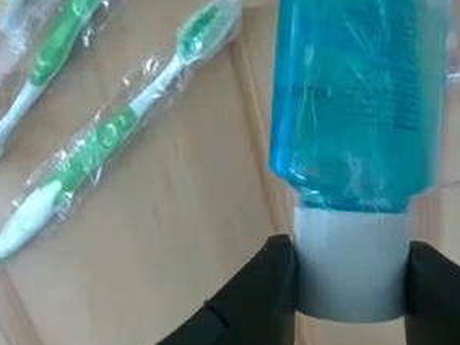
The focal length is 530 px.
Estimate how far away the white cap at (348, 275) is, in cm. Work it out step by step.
Real size ≈ 2.0 cm
Edge pixels: (346, 321), (353, 213)
Apparent size = sqrt((353 - 346)^2 + (321 - 213)^2) = 108 px
Distance from the camera = focal length * real size / apparent size = 530 * 2.0 / 108 = 9.8 cm
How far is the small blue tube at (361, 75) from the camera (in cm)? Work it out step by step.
Real size ≈ 3.1 cm
Edge pixels: (275, 70), (443, 80)
Apparent size = sqrt((443 - 275)^2 + (80 - 70)^2) = 168 px
Distance from the camera = focal length * real size / apparent size = 530 * 3.1 / 168 = 9.8 cm
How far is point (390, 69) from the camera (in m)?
0.092
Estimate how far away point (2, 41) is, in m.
0.211
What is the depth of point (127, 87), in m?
0.217
